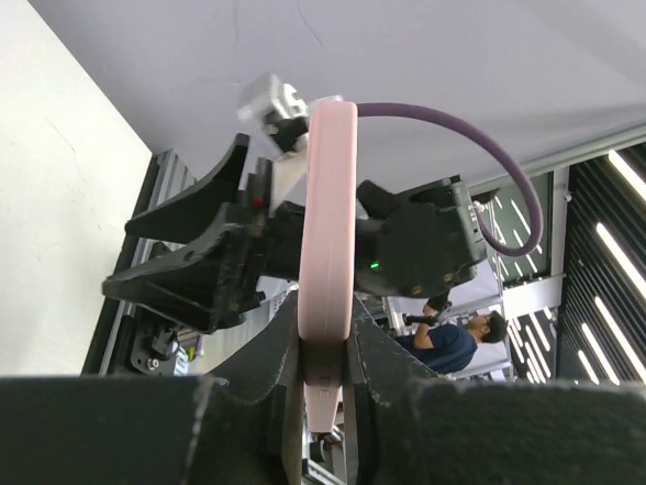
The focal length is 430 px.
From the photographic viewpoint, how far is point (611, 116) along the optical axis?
0.782 metres

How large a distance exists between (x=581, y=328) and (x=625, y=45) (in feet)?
15.801

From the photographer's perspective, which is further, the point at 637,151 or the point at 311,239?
the point at 637,151

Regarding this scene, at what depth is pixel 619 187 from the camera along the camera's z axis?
3.722 m

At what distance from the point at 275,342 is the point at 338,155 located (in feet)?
0.165

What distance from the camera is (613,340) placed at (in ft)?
13.959

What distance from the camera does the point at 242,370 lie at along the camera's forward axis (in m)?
0.080

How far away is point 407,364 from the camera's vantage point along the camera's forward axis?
0.083 m

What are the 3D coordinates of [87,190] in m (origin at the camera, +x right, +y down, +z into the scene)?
(-0.287, -0.063, 0.526)

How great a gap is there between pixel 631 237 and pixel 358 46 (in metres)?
4.070

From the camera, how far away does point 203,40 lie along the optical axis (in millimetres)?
634

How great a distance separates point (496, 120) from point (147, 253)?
2.057ft

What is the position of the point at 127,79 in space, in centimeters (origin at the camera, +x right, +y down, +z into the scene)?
(-30.0, -25.0, 66.7)

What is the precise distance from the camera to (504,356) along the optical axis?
4.315 meters

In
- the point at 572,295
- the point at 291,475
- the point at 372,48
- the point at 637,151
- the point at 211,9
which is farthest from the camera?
the point at 572,295

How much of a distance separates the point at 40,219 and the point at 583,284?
5.287m

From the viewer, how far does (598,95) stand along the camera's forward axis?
0.747 meters

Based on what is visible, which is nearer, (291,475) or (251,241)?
(291,475)

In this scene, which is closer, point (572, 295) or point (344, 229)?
point (344, 229)

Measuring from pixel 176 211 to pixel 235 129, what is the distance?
0.445m

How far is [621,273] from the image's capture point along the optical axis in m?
3.989

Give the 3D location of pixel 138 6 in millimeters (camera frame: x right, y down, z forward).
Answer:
(-252, -323, 594)

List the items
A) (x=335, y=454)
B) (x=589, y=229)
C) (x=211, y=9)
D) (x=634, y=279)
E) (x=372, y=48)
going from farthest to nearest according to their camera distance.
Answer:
(x=589, y=229) → (x=634, y=279) → (x=335, y=454) → (x=372, y=48) → (x=211, y=9)
